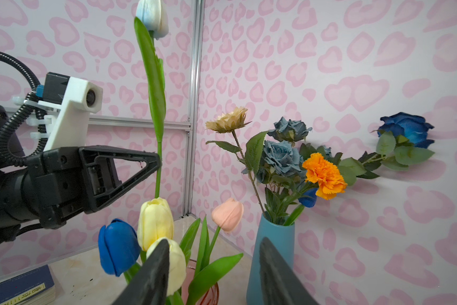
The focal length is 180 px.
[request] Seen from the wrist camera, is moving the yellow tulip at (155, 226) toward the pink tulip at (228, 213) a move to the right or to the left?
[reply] right
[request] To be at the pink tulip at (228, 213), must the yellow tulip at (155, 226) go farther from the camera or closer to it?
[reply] farther
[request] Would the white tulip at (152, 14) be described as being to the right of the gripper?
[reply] no
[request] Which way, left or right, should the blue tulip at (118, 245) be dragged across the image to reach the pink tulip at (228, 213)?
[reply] right
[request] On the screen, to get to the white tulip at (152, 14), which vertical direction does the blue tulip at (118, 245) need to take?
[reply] up
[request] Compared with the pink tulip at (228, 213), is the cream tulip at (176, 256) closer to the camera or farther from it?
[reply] closer
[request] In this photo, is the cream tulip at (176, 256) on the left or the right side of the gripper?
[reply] left
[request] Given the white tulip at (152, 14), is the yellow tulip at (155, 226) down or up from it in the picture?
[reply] down
